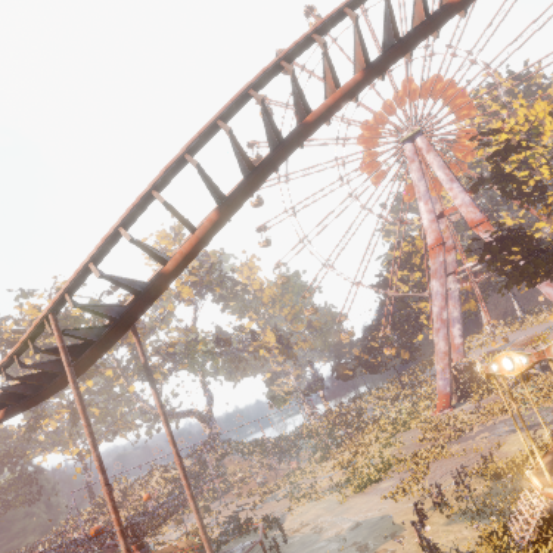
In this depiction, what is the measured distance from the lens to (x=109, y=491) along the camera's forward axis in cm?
907

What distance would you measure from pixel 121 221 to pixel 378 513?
17717mm

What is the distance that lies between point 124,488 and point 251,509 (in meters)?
26.1

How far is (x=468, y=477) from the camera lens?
19345 mm

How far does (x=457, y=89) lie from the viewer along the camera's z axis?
50287 mm

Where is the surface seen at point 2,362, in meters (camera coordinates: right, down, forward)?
(-6.82, 2.17, 11.42)

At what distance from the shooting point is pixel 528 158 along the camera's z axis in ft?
106

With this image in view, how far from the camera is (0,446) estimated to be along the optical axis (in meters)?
66.4

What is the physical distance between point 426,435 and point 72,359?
30545 millimetres

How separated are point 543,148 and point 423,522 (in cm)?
2669

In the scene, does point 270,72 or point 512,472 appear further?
point 512,472

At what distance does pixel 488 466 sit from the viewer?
65.6 ft

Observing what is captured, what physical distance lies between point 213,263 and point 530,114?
41.6m

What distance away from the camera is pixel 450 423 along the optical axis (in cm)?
3527

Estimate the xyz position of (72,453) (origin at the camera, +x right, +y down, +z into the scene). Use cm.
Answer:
(-2328, 2032, 5127)

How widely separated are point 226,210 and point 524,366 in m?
8.21

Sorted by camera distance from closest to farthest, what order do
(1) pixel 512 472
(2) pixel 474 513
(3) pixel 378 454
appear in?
(2) pixel 474 513 < (1) pixel 512 472 < (3) pixel 378 454

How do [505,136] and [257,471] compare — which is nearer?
[505,136]

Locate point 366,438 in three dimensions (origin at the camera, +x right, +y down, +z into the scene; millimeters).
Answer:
(8315, 15178, 42314)

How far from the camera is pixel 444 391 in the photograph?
4514cm

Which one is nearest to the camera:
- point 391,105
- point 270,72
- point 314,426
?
point 270,72

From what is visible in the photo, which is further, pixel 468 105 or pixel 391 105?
pixel 391 105

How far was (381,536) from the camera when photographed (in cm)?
1727
